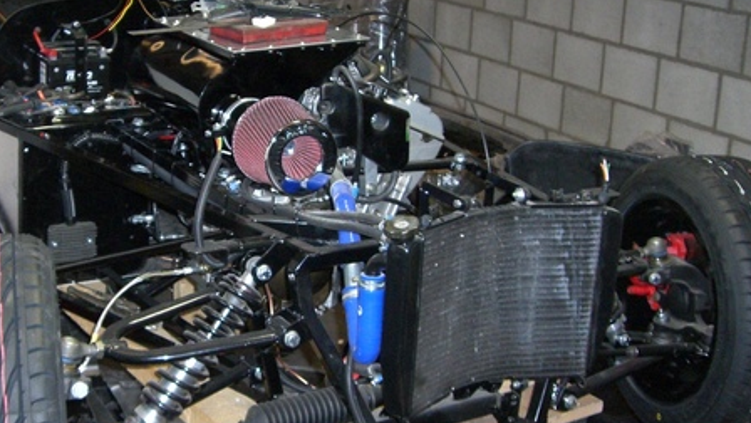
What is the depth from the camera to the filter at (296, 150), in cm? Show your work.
Edges: (230, 146), (323, 146)
Physical size across the view ≈ 15.7 cm
Size in the image = 323 - 230 = 93 px
Focal length ≈ 1180 px
Distance = focal length * physical size / size in the image = 1180 * 15.7 / 93 = 199.2 cm
